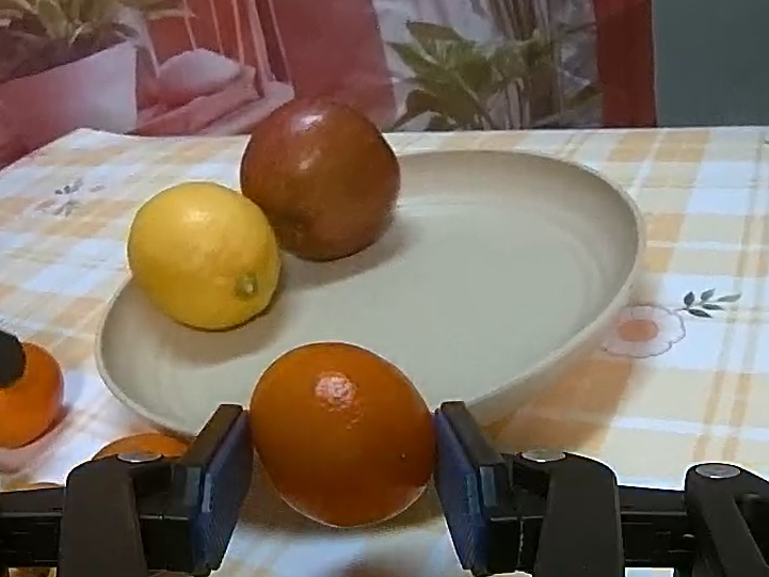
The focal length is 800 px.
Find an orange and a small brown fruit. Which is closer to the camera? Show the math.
Orange: pixel (339, 423), depth ≈ 12.7 cm
Small brown fruit: pixel (322, 174), depth ≈ 30.7 cm
Comparison: 12.7 < 30.7
Closer: orange
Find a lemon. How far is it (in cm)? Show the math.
Location: (204, 251)
Endpoints: (167, 189), (242, 322)
Span in pixels = √((242 - 167)² + (322 - 189)²) = 153 px
Actual span ≈ 5.7 cm
Distance = focal length × actual span / span in pixels = 800 × 5.7 / 153 = 29.8 cm
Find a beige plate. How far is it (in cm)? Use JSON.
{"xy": [506, 260], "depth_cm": 29.6}
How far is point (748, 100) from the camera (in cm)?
137.9
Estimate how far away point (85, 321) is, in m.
0.347
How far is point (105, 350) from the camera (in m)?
0.262
